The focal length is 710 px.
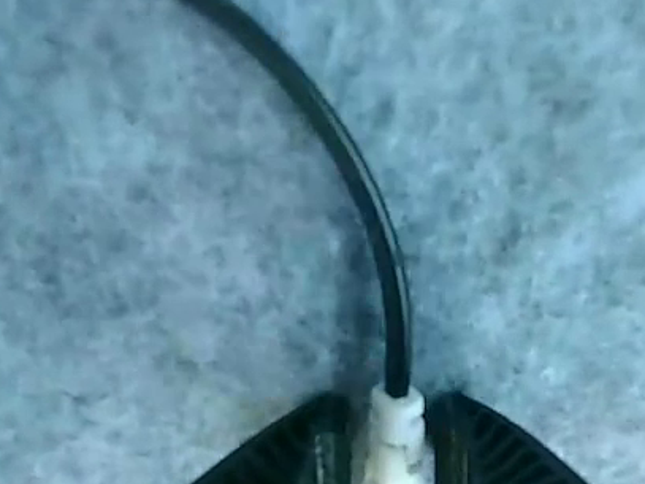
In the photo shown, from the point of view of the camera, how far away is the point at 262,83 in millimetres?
107

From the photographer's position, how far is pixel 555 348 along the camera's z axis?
121mm

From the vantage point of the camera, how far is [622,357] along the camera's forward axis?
12.0cm

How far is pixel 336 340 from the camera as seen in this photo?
12.3 cm

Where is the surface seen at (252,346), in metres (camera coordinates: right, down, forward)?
(-0.012, 0.018, 0.124)

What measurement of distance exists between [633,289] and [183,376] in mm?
79

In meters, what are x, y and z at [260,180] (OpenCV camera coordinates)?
(-0.009, -0.010, 0.113)

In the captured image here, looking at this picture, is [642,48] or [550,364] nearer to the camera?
[642,48]

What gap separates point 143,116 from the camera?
0.111 m

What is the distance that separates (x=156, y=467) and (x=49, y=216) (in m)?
0.050

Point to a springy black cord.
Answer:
[395,316]

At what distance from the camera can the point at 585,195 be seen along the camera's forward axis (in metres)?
0.110

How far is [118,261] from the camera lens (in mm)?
120

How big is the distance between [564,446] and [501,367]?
2.2cm

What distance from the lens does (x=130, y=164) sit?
0.114 metres

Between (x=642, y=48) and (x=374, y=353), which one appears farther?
(x=374, y=353)

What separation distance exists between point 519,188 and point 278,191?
38 mm
